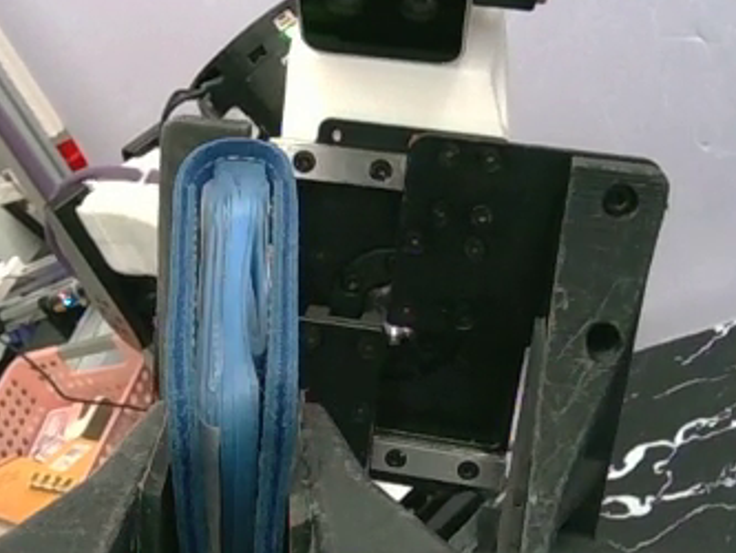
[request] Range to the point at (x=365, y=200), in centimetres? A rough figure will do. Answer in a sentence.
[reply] The range from the camera to the point at (x=365, y=200) is 25 centimetres.
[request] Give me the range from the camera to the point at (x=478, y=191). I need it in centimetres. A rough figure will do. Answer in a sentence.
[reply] Looking through the camera, the point at (x=478, y=191) is about 24 centimetres away.
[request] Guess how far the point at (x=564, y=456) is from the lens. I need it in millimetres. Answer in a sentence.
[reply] The camera sees the point at (x=564, y=456) at a depth of 206 millimetres.
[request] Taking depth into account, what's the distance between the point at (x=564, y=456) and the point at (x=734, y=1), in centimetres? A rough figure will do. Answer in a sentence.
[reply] The actual distance between the point at (x=564, y=456) and the point at (x=734, y=1) is close to 56 centimetres.
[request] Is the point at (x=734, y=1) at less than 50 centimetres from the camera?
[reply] no
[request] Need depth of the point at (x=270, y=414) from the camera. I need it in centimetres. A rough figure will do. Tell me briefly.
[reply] The point at (x=270, y=414) sits 12 centimetres from the camera.
